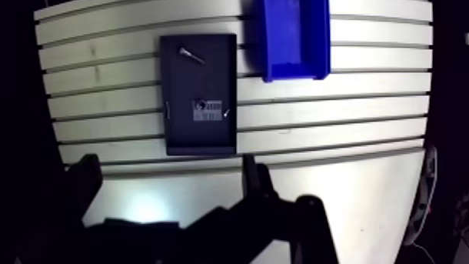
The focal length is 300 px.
the on-screen vertical direction for getting the dark rectangular tray at (199,84) to the blue bin at (296,1) is up
from the camera's view, the dark rectangular tray at (199,84) is, relative to the blue bin at (296,1), on the left.
